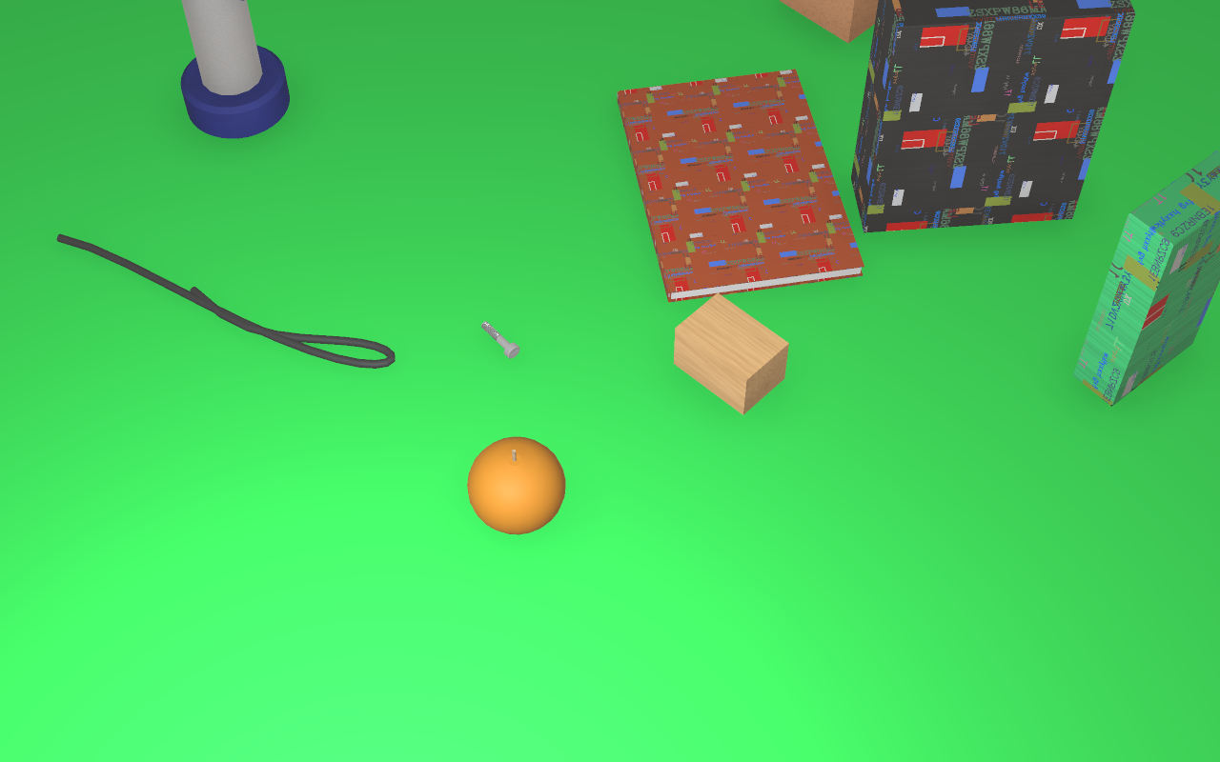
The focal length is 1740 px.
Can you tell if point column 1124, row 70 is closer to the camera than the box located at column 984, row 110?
No.
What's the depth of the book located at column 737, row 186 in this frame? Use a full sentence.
The picture puts the book located at column 737, row 186 at a depth of 1.36 metres.
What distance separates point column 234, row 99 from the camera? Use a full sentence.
The camera sees point column 234, row 99 at a depth of 1.39 metres.
